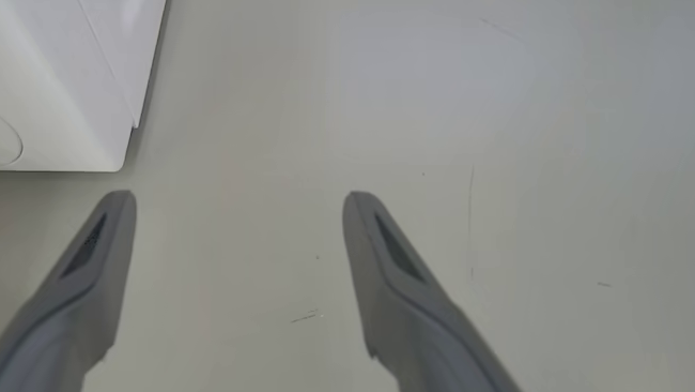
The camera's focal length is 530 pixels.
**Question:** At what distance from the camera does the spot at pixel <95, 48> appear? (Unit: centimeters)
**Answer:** 27.3 centimeters

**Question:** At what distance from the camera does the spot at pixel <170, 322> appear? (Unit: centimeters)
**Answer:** 31.5 centimeters

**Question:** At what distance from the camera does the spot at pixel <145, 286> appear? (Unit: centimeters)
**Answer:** 32.2 centimeters

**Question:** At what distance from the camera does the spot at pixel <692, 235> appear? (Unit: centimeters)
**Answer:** 35.5 centimeters

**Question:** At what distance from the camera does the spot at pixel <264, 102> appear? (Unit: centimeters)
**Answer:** 38.5 centimeters

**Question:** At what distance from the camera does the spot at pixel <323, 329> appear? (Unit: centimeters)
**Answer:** 31.9 centimeters

